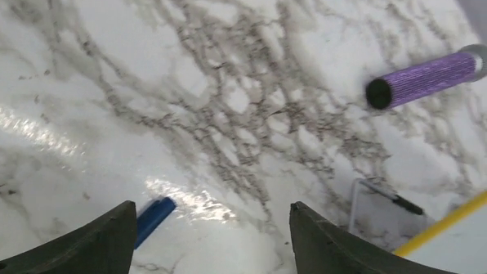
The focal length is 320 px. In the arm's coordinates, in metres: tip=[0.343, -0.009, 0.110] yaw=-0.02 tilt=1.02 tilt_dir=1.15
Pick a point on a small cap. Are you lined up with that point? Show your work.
Small cap: pixel (154, 216)
Where the gripper would land if lowered straight down: (147, 197)
Gap right in the picture ≈ 0.002 m
Gap up in the picture ≈ -0.012 m
Picture right, in the arm's axes = (cos(yaw), sin(yaw)) = (cos(-0.02), sin(-0.02)) = (1.000, -0.020)
Picture up, in the arm's axes = (-sin(yaw), cos(yaw)) = (0.020, 1.000)
Move = gap right × picture right + gap up × picture up = 0.002 × (1.000, -0.020) + (-0.012) × (0.020, 1.000) = (0.002, -0.012) m
Goal = tip + move = (0.343, -0.009) + (0.002, -0.012) = (0.345, -0.021) m
Length of the move = √(0.002² + (-0.012)²) = 0.012 m
Lined up (within 0.02 m)? 0.012 < 0.02, so yes
